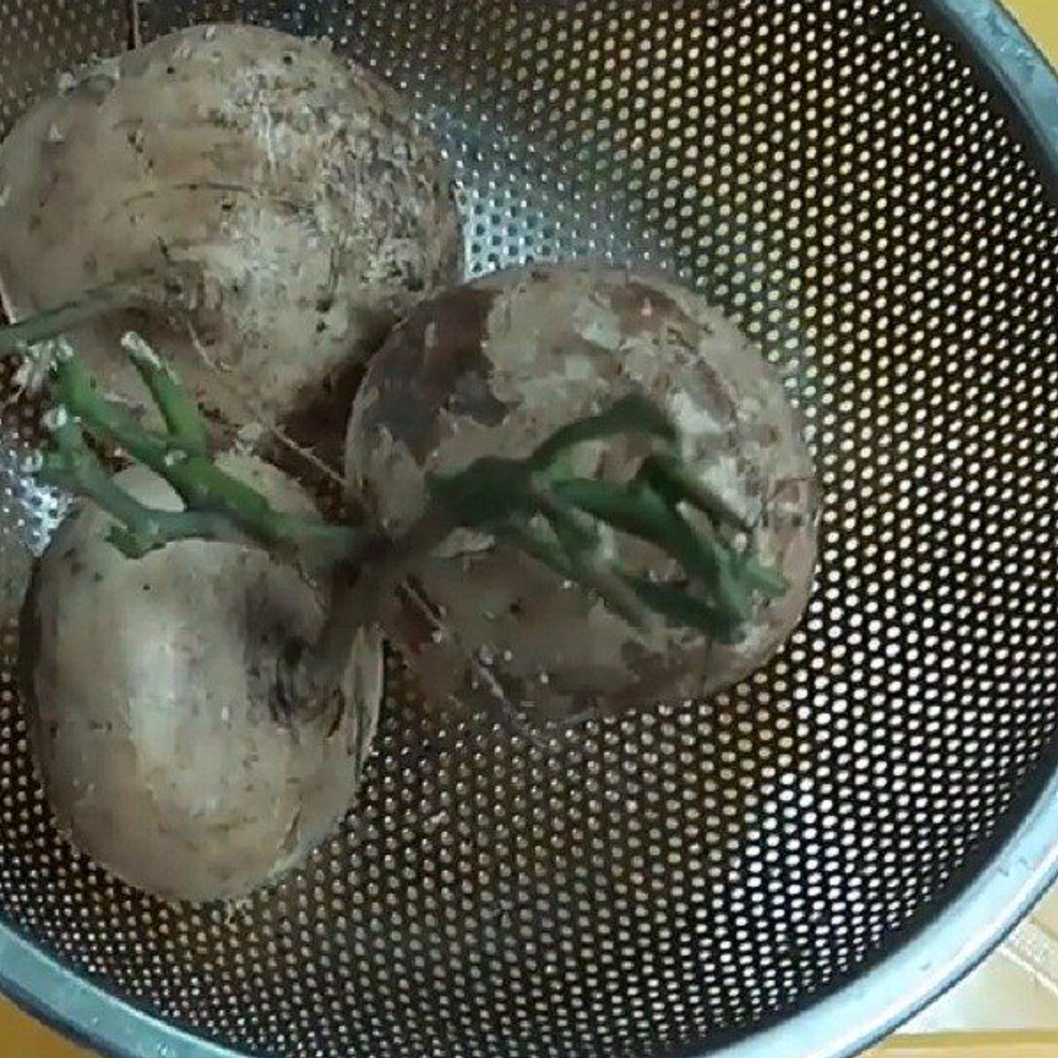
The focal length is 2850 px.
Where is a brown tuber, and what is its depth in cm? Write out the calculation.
Location: (529, 396)
Edge pixels: (476, 283), (691, 696)
Apparent size = sqrt((691 - 476)^2 + (696 - 283)^2) = 466 px
Physical size: about 9.7 cm
Depth = focal length * physical size / apparent size = 2850 * 9.7 / 466 = 59.3 cm
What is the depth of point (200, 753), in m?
0.582
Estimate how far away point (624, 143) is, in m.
0.697
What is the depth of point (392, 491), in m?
0.598
